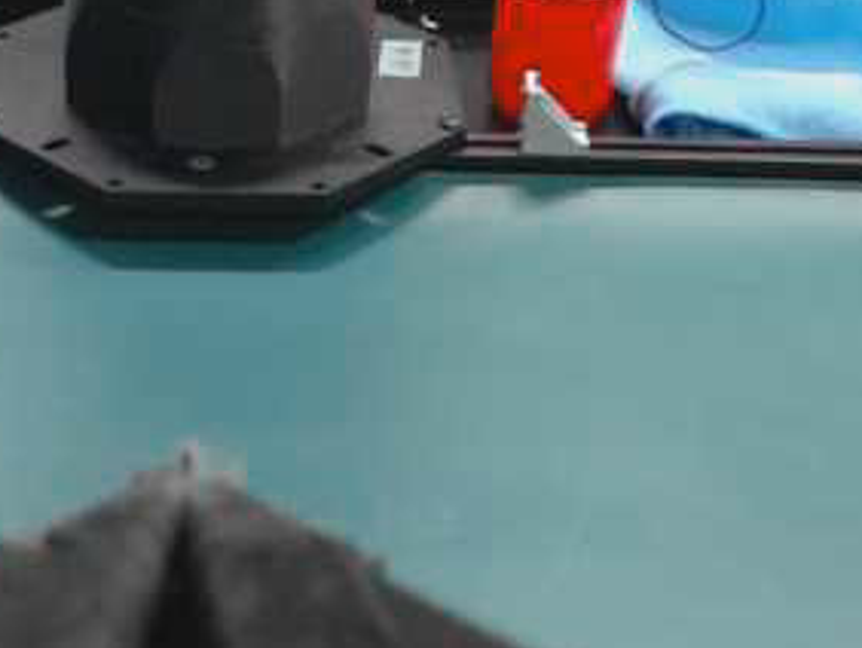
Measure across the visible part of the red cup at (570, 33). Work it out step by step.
Real size: about 5.0 cm
Edge pixels: (493, 33), (618, 33)
Size in pixels = 618 - 493 = 125 px
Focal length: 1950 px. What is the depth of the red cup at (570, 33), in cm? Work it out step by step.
Depth = focal length * real size / size in pixels = 1950 * 5.0 / 125 = 78.0 cm
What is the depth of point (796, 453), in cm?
61.1
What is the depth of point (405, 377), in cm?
64.8
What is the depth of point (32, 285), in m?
0.70
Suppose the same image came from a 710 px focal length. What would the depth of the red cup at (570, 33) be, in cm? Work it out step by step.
Depth = focal length * real size / size in pixels = 710 * 5.0 / 125 = 28.4 cm
